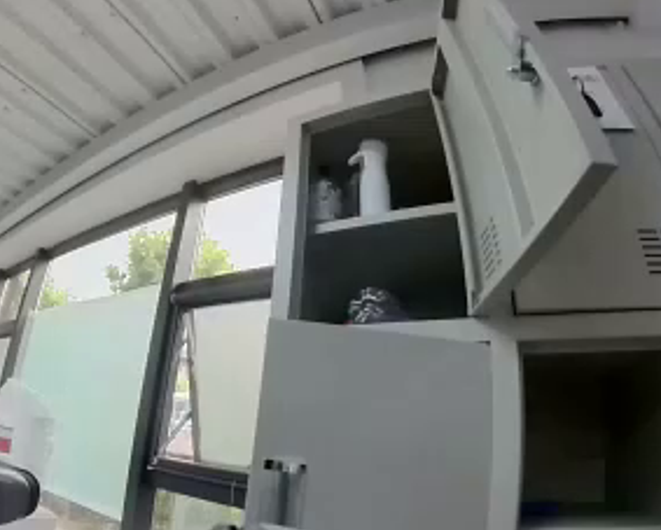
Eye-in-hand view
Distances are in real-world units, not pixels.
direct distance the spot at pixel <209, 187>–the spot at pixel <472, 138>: 174 centimetres
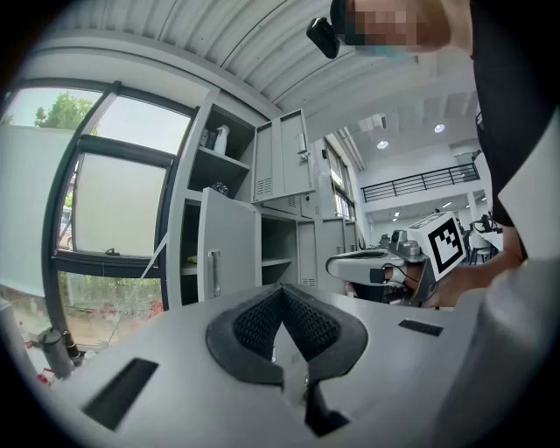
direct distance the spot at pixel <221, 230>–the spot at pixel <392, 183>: 631 centimetres
